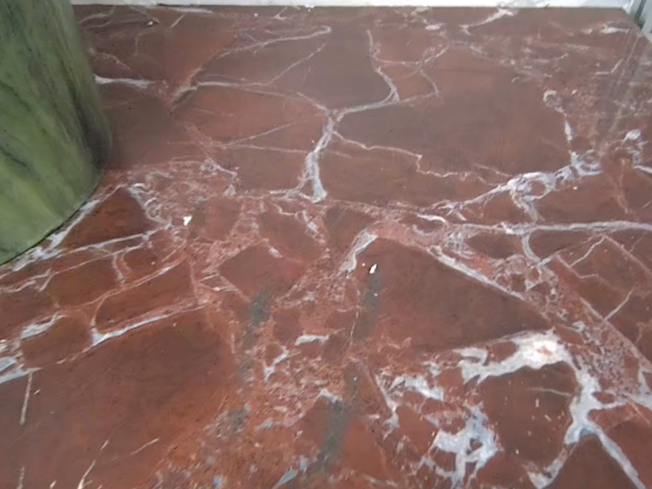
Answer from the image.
> point (70,151) vs point (389,399), which is further away
Point (70,151).
> Point (89,395) is how far from the camera?
211 mm.
> I need the depth offset of point (624,7) relative to point (312,254), please.
222 mm.
